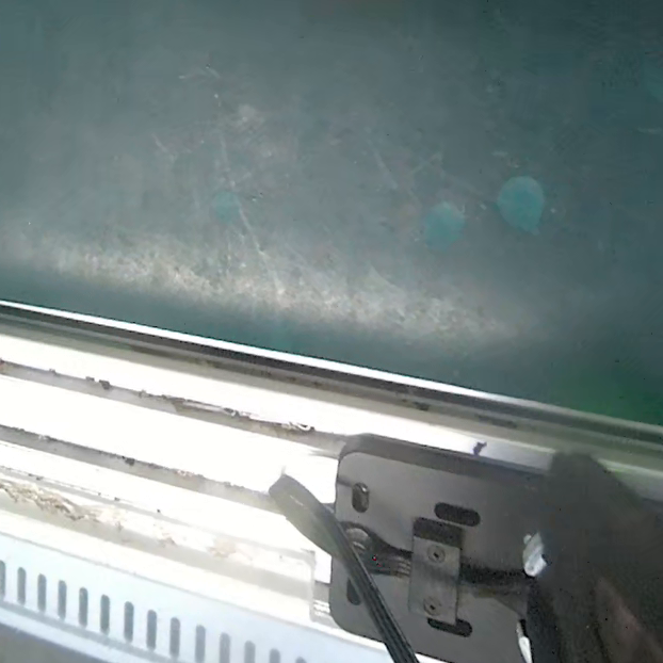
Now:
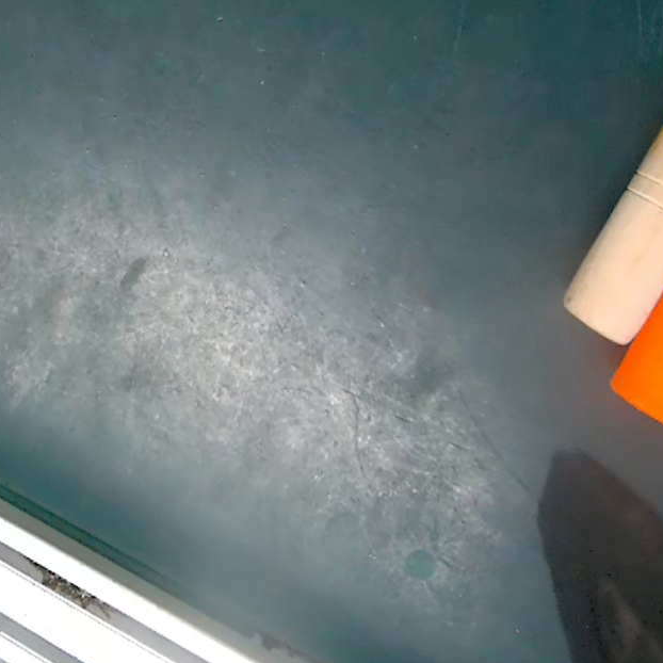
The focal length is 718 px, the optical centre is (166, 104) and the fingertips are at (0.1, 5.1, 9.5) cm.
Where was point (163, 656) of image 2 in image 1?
[49, 386]
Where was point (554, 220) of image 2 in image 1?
out of view
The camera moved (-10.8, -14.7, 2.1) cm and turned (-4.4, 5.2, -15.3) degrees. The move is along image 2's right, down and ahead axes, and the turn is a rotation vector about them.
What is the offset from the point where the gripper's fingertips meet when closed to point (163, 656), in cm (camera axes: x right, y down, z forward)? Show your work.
Match in image 1: (49, 386)
Lens distortion: small
Corrected for the turn = (49, 386) rotated by (4.4, -5.2, 15.3) degrees = (-78, 281)
Shift in y = 281 - 656 = -375 px
Pixels from centre = 281 - 104 = 177 px
Depth = (focal length * move down - pixels from centre * move ahead) / shift = (718 * (-14.7) - 177 * 2.1) / (-375) = (-10554.6 - 371.7) / (-375) = -10926.3 / (-375) = 29.1 cm
Right of the camera: about -0.1 cm
Down from the camera: about 21.0 cm
Offset = (right, down, depth) - fingertips = (-0.1, 21.0, 29.1) - (0.1, 5.1, 9.5) = (-0.2, 15.9, 19.6) cm
Between the fingers? no
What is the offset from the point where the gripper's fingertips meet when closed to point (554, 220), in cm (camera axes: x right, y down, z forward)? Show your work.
Match in image 1: out of view, so can't triangulate
Estimated depth: about 25.9 cm
Right of the camera: about 14.0 cm
Down from the camera: about 3.9 cm
Offset = (right, down, depth) - fingertips = (14.0, 3.9, 25.9) - (0.1, 5.1, 9.5) = (13.9, -1.2, 16.4) cm
Between the fingers? no
